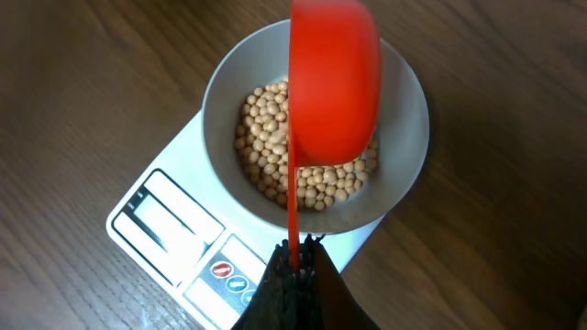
### Tell me how far into the scene point (245, 186) sits, measured from the camera.
6.9 inches

### Point (324, 304) vs point (216, 91), which is nearer the lens?
point (324, 304)

### I'd like the distance from the camera to point (171, 181).
8.5 inches

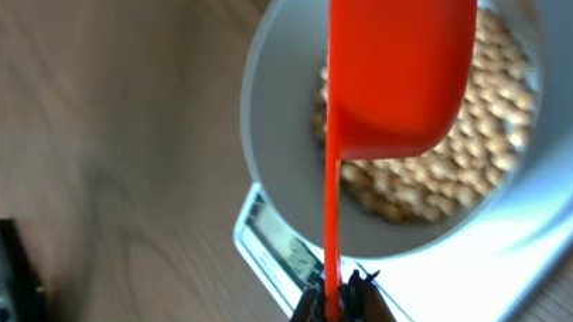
### Tell me how far into the scene point (365, 69) sits, measured from the camera.
3.5 inches

### Point (275, 137) vs point (218, 84), which is nearer the lens?
point (275, 137)

### I'd like the distance from the camera to point (524, 168).
6.3 inches

